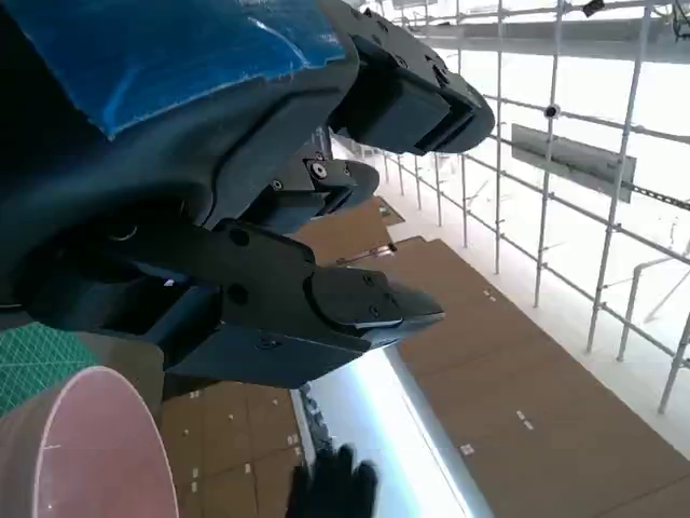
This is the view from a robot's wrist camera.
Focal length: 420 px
the camera and the point at (x=182, y=400) more than 7.2 m apart?
[a] No
[b] Yes
a
the camera and the point at (x=677, y=255) more than 1 m apart?
[a] Yes
[b] No
a
the camera and the point at (x=608, y=45) more than 3.8 m apart?
[a] Yes
[b] No
b
the camera and the point at (x=64, y=71) more than 0.07 m apart?
[a] Yes
[b] No
b
the camera and the point at (x=596, y=335) more than 2 m apart?
[a] No
[b] Yes
b
the camera and the point at (x=646, y=55) more than 4.7 m apart?
[a] Yes
[b] No
b
Please determine how far apart the point at (x=608, y=45) and the point at (x=64, y=71) are.
[a] 3.03 m
[b] 1.68 m
a
